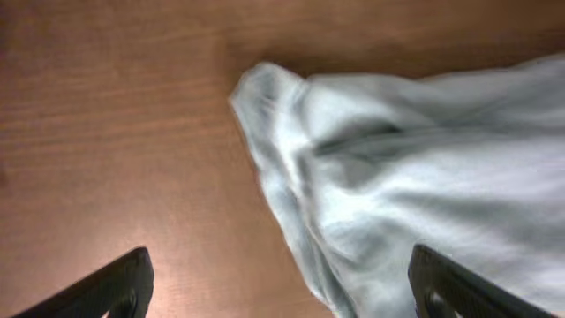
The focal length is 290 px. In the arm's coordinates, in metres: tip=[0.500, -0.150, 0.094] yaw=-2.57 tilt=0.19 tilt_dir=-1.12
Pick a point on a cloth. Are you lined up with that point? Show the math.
Cloth: at (403, 162)
Where the gripper would land: (279, 171)
Gap right in the image ≈ 0.078 m
Gap up in the image ≈ 0.008 m
Image right, in the arm's axes = (cos(yaw), sin(yaw)) = (cos(-2.57), sin(-2.57)) = (-0.841, -0.541)
Image up, in the arm's axes = (-sin(yaw), cos(yaw)) = (0.541, -0.841)
Move = gap right * image right + gap up * image up = 0.078 * (-0.841, -0.541) + 0.008 * (0.541, -0.841) = (-0.061, -0.049) m
Target = tip + move = (0.500, -0.150) + (-0.061, -0.049) = (0.439, -0.199) m
Length of the move = sqrt((-0.061)^2 + (-0.049)^2) = 0.078 m
Lined up (within 0.02 m)? 0.078 >= 0.02, so no
